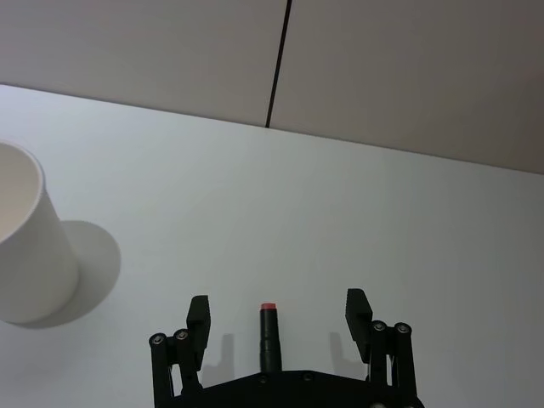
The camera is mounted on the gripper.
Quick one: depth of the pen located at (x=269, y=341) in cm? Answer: The camera is 25.1 cm from the pen located at (x=269, y=341).
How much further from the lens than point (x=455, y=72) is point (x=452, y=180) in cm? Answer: 6.5 cm.
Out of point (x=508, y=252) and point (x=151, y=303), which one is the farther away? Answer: Point (x=508, y=252).
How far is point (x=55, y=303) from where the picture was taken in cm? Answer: Close to 25.2 cm.
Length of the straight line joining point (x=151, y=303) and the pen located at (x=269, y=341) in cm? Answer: It's about 10.2 cm.
